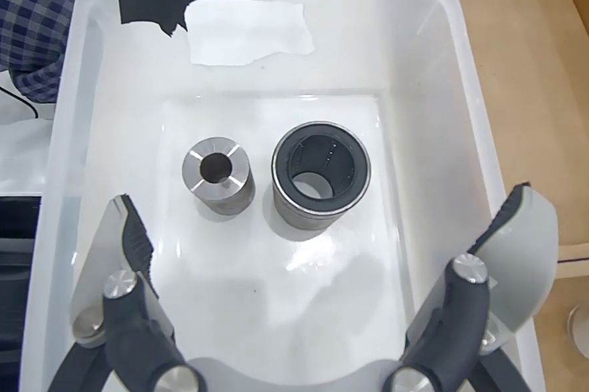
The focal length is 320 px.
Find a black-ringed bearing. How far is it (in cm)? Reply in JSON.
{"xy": [319, 176], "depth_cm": 22.4}
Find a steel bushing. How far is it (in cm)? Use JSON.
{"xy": [217, 176], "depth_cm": 18.5}
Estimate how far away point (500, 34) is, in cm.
28.1
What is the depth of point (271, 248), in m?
0.219
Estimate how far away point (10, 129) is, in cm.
47.0
